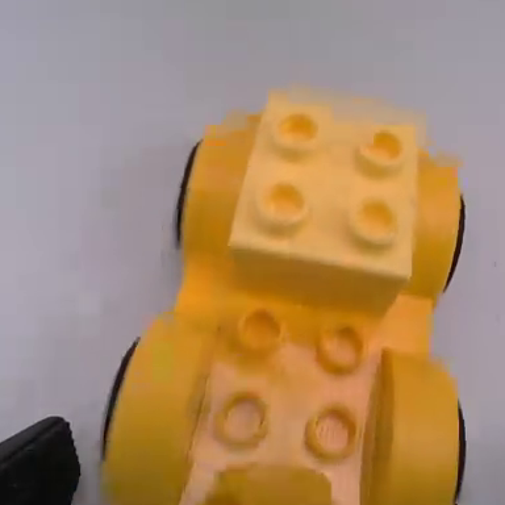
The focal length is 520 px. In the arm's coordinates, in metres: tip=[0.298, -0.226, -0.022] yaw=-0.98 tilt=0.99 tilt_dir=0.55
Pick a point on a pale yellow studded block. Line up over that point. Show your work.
Pale yellow studded block: pixel (324, 224)
Where the gripper would land: (324, 442)
Gap right in the picture ~ -0.001 m
Gap up in the picture ~ 0.032 m
Picture right, in the arm's axes = (cos(yaw), sin(yaw)) = (cos(-0.98), sin(-0.98)) = (0.557, -0.830)
Picture up, in the arm's axes = (-sin(yaw), cos(yaw)) = (0.830, 0.557)
Move = gap right * picture right + gap up * picture up = -0.001 * (0.557, -0.830) + 0.032 * (0.830, 0.557) = (0.026, 0.019) m
Goal = tip + move = (0.298, -0.226) + (0.026, 0.019) = (0.324, -0.207) m
Length of the move = sqrt(0.026**2 + 0.019**2) = 0.032 m
Lined up to begin with (within 0.02 m)? 0.032 >= 0.02, so no
